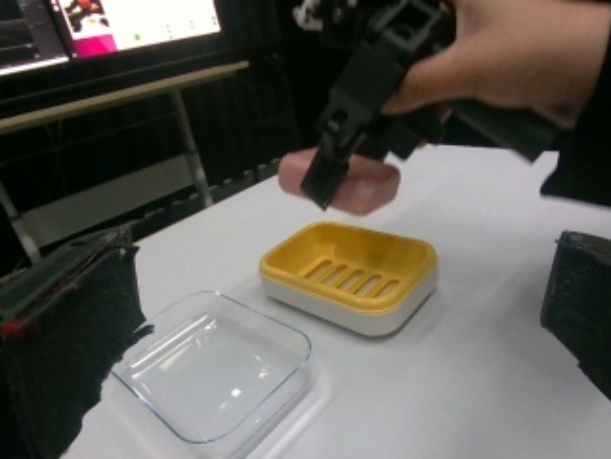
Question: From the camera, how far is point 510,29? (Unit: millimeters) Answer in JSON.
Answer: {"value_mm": 188}

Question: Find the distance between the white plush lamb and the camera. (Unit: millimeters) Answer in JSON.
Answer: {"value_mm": null}

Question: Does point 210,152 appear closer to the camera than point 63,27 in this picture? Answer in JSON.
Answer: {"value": false}

